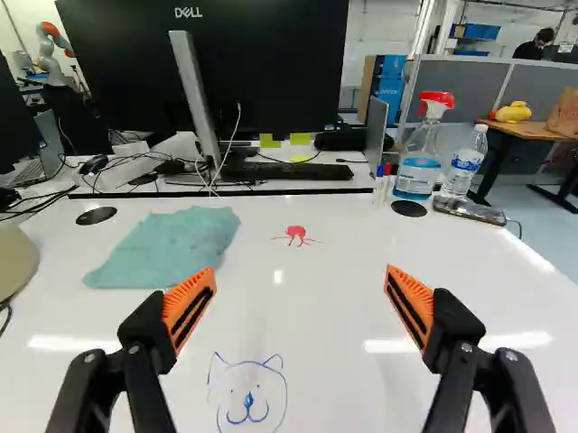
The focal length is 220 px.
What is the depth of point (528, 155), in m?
2.223
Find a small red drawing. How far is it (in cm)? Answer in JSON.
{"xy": [293, 230], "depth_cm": 50.3}
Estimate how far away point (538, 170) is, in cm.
234.3
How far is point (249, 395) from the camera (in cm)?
24.3
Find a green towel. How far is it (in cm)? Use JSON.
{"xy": [169, 247], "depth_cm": 42.4}
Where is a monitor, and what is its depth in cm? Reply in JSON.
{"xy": [272, 53], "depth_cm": 58.1}
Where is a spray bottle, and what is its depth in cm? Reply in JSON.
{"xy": [420, 166], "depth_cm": 57.1}
